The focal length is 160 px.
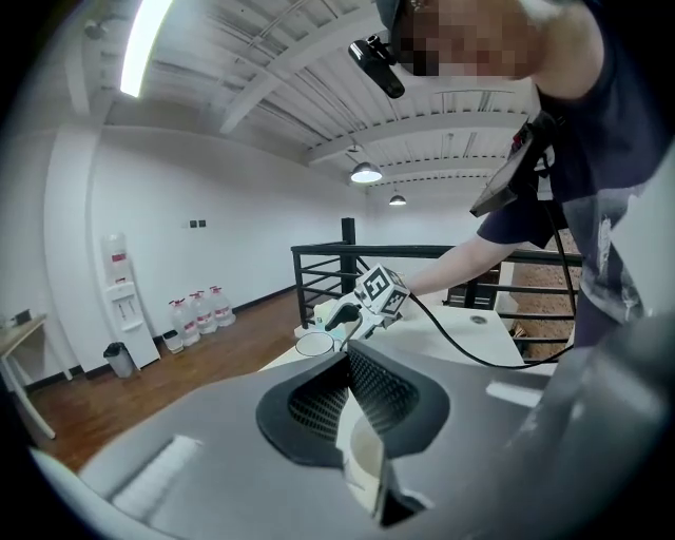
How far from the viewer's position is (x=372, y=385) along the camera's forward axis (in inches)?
2.83

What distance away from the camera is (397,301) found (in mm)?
303

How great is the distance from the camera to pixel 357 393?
84mm

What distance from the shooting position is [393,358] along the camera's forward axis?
0.238ft

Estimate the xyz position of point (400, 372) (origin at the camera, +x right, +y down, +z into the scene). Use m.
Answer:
(0.027, 0.051, 0.060)

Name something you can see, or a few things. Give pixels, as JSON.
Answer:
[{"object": "water dispenser", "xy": [117, 280]}, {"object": "round hanging lamp", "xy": [365, 174]}, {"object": "small bin", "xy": [120, 359]}, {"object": "long strip light", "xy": [140, 47]}]

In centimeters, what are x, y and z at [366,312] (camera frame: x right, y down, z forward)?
(5.1, 10.6, 31.1)

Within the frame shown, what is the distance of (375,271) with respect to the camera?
311mm

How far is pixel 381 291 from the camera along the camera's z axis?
29.2cm

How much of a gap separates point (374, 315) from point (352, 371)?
22.4cm

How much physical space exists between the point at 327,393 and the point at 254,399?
0.134 ft

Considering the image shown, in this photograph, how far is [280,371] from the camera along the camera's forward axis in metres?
0.067

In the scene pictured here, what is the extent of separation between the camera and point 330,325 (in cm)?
34.0
